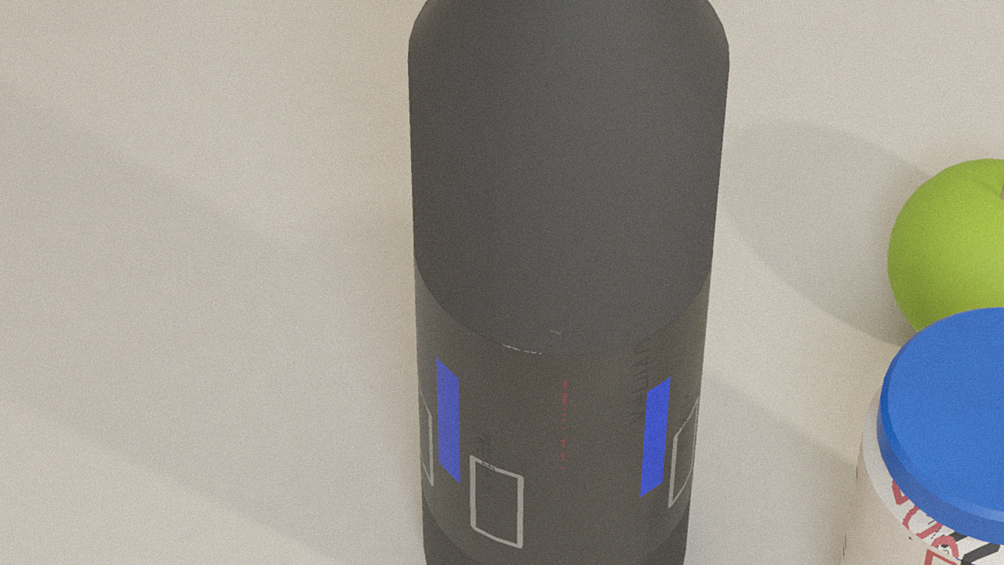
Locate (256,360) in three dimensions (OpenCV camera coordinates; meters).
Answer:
(-0.086, 0.027, 1.018)

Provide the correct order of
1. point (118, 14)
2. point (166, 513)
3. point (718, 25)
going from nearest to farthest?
point (718, 25) < point (166, 513) < point (118, 14)

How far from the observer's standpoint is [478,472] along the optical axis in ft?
2.883

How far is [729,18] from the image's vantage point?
1.126 meters

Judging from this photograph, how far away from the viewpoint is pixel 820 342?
102.4 cm

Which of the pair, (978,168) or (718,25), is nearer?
(718,25)

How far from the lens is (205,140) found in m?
1.085

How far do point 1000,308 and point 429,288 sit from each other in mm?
170

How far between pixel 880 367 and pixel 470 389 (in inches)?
8.62

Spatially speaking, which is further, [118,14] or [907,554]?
[118,14]

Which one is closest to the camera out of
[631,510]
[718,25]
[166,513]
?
[718,25]

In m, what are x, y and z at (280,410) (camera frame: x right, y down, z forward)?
(-0.077, 0.044, 1.004)

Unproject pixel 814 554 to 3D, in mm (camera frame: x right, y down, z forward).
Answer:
(104, 91, 966)

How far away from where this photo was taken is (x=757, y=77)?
1.106 m

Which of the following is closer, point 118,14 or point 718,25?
point 718,25

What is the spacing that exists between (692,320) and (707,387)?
0.169 m

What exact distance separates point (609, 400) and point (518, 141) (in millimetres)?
111

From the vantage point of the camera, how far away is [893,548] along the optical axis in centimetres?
84.4

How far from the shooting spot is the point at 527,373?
831mm

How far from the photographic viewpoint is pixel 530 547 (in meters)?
0.898

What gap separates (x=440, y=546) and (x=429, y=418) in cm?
6.3

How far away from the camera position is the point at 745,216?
106.1 cm

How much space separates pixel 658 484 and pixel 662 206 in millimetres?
134
